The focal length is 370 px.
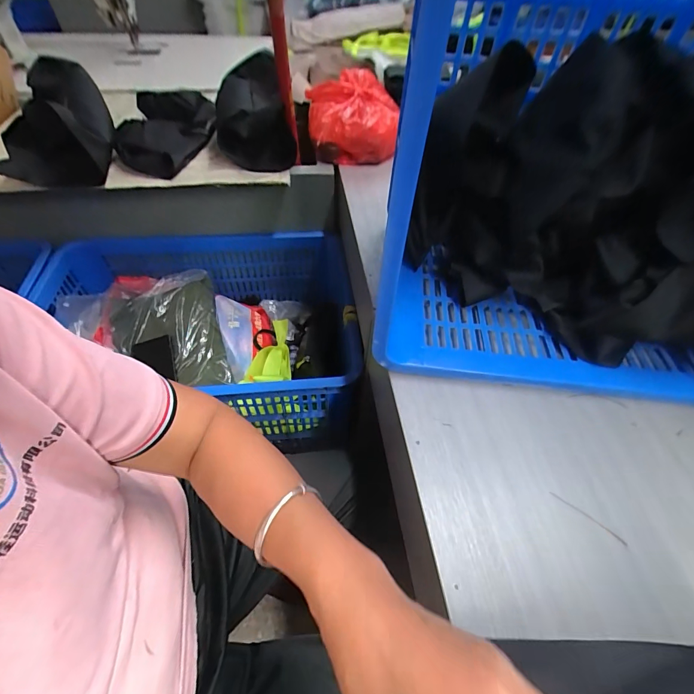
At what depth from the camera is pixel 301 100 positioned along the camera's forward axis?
0.875 metres

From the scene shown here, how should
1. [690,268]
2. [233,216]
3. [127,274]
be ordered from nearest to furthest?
[690,268]
[233,216]
[127,274]

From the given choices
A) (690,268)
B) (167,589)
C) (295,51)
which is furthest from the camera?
(295,51)

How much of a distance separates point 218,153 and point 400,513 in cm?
71.2

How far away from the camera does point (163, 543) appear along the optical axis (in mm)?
343

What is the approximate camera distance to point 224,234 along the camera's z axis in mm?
785

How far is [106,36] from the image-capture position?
1026 millimetres

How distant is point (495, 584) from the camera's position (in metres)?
0.313

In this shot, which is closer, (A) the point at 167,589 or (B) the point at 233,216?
(A) the point at 167,589

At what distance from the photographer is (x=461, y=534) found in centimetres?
33.4

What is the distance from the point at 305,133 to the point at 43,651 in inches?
33.03

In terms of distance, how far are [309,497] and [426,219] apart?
358 mm

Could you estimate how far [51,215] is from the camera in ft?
2.237

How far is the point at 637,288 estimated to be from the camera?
41.4cm

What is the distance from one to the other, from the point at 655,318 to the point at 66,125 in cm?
86.8

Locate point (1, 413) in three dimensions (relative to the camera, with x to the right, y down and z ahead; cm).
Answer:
(-17.3, 3.3, 18.2)

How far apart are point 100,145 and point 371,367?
1.894ft

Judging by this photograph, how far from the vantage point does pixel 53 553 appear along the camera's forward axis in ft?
0.664

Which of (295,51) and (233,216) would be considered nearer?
(233,216)

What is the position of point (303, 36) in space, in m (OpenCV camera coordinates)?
(-0.137, -0.978, 1.152)

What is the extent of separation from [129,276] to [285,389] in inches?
20.17

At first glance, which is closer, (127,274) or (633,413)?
(633,413)

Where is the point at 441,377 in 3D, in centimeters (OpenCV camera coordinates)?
(11.4, 3.7, 43.9)
